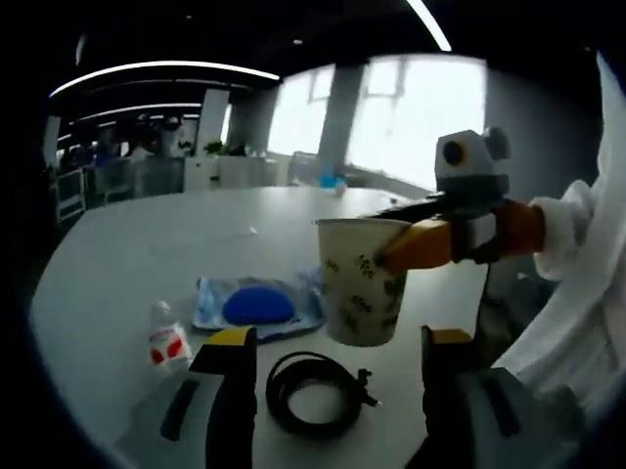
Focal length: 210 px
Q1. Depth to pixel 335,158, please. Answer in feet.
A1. 9.5 ft

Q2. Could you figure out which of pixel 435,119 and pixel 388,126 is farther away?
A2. pixel 388,126

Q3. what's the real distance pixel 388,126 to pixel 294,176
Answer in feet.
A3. 4.6 ft

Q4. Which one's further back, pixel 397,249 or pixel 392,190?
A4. pixel 392,190

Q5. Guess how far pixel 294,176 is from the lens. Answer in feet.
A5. 6.2 ft

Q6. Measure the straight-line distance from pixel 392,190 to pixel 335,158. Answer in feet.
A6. 3.3 ft

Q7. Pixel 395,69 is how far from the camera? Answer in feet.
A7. 6.5 ft

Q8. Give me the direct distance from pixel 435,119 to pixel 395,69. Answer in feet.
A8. 3.1 ft

